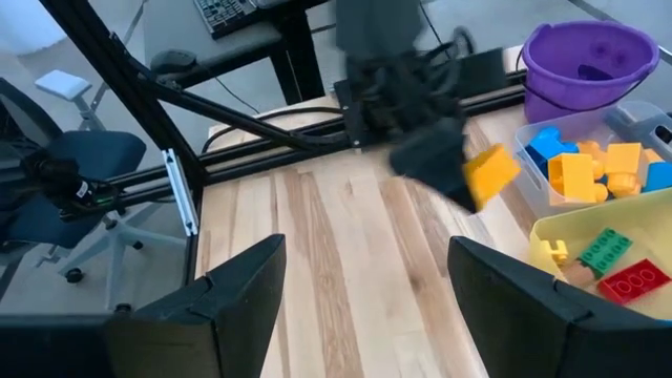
Input: What distance separates the spot at pixel x=119, y=280 from the camera?
(A) 253.9 cm
(B) 92.0 cm
(C) 152.9 cm
Output: C
Input: Quick one: the spot at pixel x=120, y=289 or the spot at pixel x=270, y=135, which is farther out from the camera?
(A) the spot at pixel x=120, y=289
(B) the spot at pixel x=270, y=135
Output: A
Input: Can you tell how far the spot at pixel x=111, y=184 is from the camera?
(A) 32.2 cm
(B) 68.7 cm
Output: B
Input: Estimate depth: the spot at pixel x=114, y=193.
(A) 27.4 cm
(B) 17.4 cm
(C) 43.0 cm
(D) 67.6 cm
Output: D
Input: Less than 20 cm from the camera: is that where the spot at pixel x=79, y=16 is?
(A) No
(B) Yes
Output: A
